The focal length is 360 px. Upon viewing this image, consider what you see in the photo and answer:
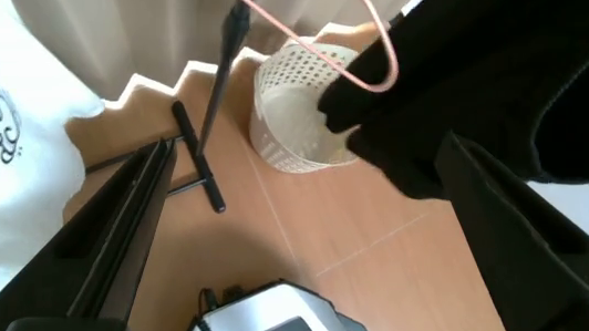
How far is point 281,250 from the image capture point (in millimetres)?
1251

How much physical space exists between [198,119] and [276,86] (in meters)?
0.30

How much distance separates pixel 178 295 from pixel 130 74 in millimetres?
713

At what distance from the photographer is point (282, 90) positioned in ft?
4.39

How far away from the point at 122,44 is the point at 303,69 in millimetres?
566

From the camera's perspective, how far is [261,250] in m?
1.23

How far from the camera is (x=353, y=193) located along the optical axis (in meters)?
1.38

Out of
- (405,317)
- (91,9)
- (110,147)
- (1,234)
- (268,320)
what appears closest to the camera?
(1,234)

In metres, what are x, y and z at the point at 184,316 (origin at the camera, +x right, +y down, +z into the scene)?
(-0.342, 0.468, 1.114)

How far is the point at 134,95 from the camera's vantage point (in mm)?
1220

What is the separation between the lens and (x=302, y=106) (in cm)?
137.3

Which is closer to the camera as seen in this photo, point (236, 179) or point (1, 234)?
point (1, 234)

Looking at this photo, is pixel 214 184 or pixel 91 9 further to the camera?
pixel 214 184

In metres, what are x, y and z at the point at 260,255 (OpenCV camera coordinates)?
(-0.114, 0.302, 1.225)

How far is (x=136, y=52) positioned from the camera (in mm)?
1027

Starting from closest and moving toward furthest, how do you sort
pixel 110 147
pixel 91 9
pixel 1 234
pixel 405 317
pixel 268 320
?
pixel 1 234 < pixel 91 9 < pixel 268 320 < pixel 110 147 < pixel 405 317

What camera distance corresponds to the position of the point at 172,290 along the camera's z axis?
3.675 feet

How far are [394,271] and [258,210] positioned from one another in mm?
558

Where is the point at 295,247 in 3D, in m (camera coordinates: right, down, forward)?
(0.001, 0.283, 1.266)

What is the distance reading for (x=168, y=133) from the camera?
4.015 feet

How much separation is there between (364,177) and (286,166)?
0.38 metres

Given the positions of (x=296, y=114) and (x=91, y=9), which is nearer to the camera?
(x=91, y=9)

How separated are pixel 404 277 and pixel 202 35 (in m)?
1.10
